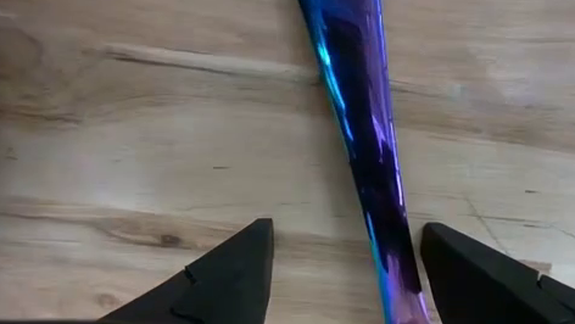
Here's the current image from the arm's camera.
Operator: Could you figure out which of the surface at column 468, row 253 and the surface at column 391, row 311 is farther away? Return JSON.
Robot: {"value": "surface at column 391, row 311"}
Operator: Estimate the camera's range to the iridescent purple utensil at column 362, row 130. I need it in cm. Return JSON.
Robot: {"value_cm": 9.8}
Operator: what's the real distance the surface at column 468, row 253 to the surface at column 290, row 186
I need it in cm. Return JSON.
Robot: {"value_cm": 4.9}
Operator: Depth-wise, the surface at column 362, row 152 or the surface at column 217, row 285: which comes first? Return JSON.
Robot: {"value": "surface at column 217, row 285"}
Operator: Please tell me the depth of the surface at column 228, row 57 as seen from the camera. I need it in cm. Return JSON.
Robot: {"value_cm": 10.0}
